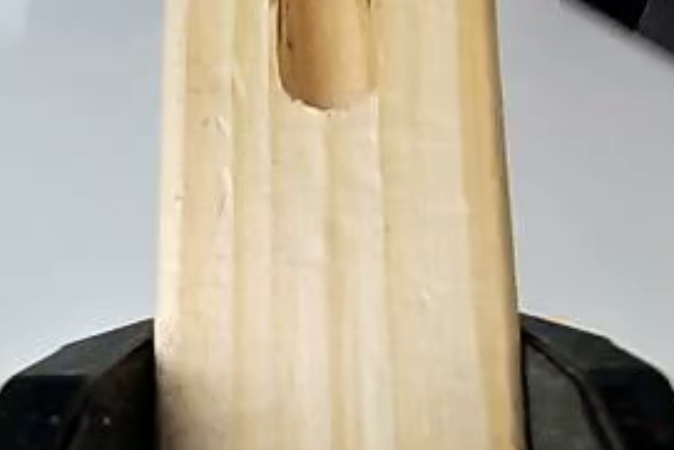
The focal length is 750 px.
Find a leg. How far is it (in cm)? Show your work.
Position in the image: (334, 262)
Edge pixels: (160, 236), (508, 236)
Span in the image = 508 - 160 = 348 px
Actual span ≈ 4.0 cm
Depth = focal length · actual span / span in the image = 750 · 4.0 / 348 = 8.6 cm
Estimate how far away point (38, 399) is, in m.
0.07
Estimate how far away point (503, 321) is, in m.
0.08
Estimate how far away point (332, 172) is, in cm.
8.8
